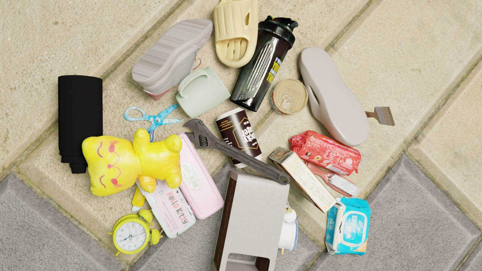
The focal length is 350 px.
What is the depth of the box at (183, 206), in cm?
77.6
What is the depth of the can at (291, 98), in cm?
83.4
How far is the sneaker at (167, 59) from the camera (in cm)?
77.7
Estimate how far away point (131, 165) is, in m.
0.662
